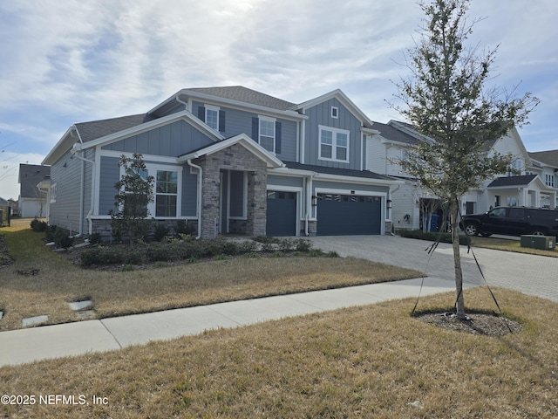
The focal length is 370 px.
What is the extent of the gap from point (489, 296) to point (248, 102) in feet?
45.2

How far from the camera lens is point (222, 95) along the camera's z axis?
1747cm

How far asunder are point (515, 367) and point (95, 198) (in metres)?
12.5

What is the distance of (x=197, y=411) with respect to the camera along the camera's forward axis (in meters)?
2.82

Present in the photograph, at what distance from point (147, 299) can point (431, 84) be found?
5360mm

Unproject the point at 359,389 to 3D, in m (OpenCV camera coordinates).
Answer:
(0.68, 1.53, 3.18)

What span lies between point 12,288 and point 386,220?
17.7 meters

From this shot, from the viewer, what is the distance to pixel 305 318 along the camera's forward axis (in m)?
5.17

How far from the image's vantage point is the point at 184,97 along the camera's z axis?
51.9 ft

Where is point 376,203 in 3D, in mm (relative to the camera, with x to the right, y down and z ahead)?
(5324, -310, 20531)

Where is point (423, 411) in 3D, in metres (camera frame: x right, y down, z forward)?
(1.12, 1.56, 2.90)

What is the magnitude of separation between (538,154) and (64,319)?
48189 millimetres

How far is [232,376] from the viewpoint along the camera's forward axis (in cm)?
333

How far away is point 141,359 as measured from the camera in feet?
11.9

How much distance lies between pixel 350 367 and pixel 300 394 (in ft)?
2.28

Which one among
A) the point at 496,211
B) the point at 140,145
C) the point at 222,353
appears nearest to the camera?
the point at 222,353

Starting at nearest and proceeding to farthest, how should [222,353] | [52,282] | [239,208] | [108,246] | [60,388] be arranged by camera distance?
[60,388] → [222,353] → [52,282] → [108,246] → [239,208]

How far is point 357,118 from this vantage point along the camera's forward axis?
70.1 ft

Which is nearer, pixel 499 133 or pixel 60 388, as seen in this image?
pixel 60 388

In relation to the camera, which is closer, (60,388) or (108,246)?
(60,388)

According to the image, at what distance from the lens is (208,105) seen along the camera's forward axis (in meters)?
16.5

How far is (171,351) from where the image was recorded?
12.6ft

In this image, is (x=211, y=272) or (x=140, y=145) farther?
(x=140, y=145)
